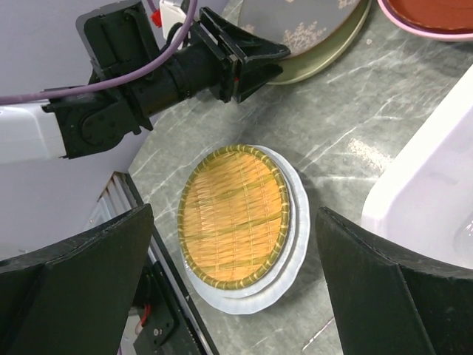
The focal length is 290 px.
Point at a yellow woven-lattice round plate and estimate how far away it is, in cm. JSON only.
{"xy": [233, 207], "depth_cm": 37.6}
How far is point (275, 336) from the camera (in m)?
0.342
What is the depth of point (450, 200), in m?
0.169
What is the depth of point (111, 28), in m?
0.282
